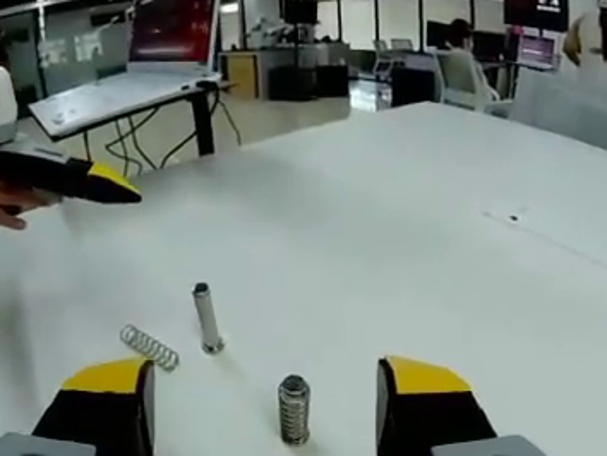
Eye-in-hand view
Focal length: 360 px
Prompt: What distance is there between the spot at pixel [114, 357] and the spot at pixel [210, 84]?
A) 37.9 cm
B) 20.9 cm
Response: A) 37.9 cm

Prompt: What distance is there between the spot at pixel [448, 268] and the spot at pixel [366, 256]?
A) 13.4 cm
B) 8.4 cm
Response: B) 8.4 cm

Prompt: What distance is there between the spot at pixel [422, 213] and the spot at pixel [174, 333]?
A) 66.3 cm
B) 31.6 cm
Response: B) 31.6 cm

Prompt: Find the depth of the spot at pixel [366, 256].
A) 18.2 cm
B) 35.8 cm
Response: B) 35.8 cm

Prompt: The spot at pixel [210, 84] — depth?
A) 88.9 cm
B) 24.5 cm
C) 46.7 cm
Response: C) 46.7 cm

Prompt: distance from camera to the spot at pixel [174, 333]?
A) 26.5 cm
B) 9.0 cm
C) 15.4 cm
D) 5.2 cm
Response: A) 26.5 cm

